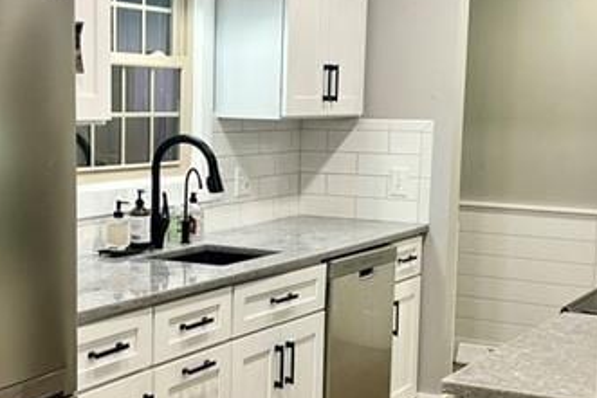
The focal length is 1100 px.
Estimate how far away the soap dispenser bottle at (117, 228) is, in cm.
377.9
